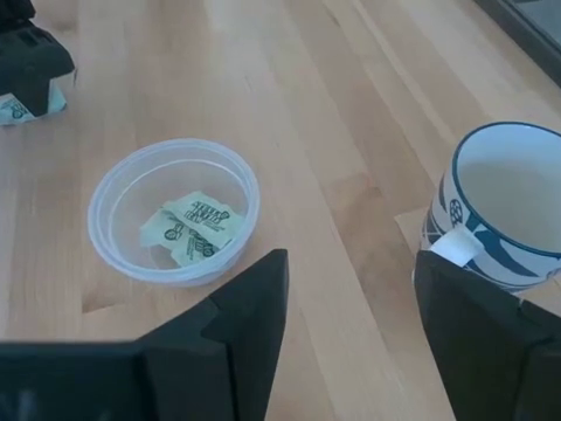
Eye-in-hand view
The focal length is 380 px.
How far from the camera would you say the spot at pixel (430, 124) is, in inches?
13.9 in.
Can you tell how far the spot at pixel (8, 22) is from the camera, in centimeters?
29.6 cm.
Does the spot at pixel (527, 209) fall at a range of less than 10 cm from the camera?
No.
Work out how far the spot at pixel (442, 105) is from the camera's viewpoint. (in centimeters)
36.6 cm.
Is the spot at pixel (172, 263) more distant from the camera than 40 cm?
No.
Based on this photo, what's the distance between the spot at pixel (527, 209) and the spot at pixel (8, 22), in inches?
15.2 in.
